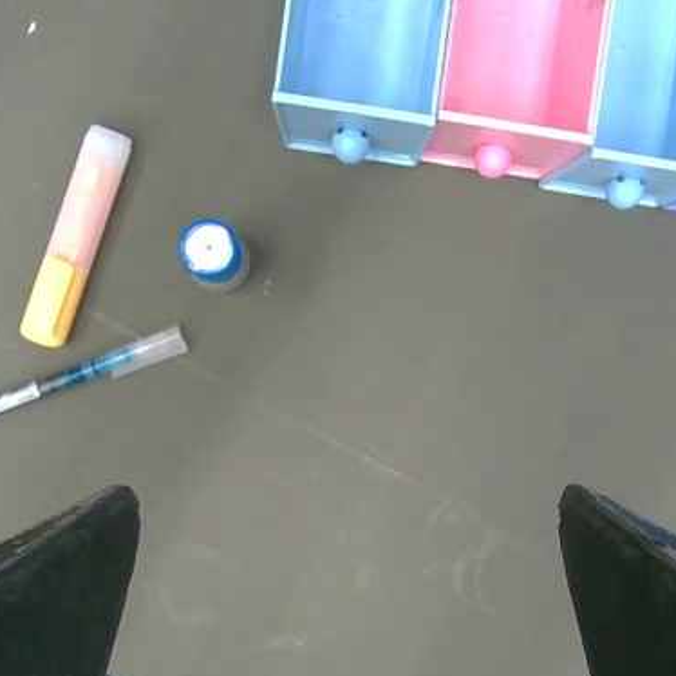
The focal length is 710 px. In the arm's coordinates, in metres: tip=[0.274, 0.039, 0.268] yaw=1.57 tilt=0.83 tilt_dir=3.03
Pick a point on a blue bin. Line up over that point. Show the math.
Blue bin: at (362, 33)
Spot straight below the gripper: (300, 417)
Offset right in the picture ~ 0.032 m
Offset up in the picture ~ 0.207 m
Picture right, in the arm's axes = (cos(yaw), sin(yaw)) = (cos(1.57), sin(1.57)) = (0.001, 1.000)
Picture up, in the arm's axes = (-sin(yaw), cos(yaw)) = (-1.000, 0.001)
Move = offset right * picture right + offset up * picture up = 0.032 * (0.001, 1.000) + 0.207 * (-1.000, 0.001) = (-0.207, 0.032) m
Target = tip + move = (0.274, 0.039) + (-0.207, 0.032) = (0.067, 0.071) m
Distance to move = sqrt((-0.207)**2 + 0.032**2) = 0.209 m
Already lined up (within 0.02 m)? 0.209 >= 0.02, so no
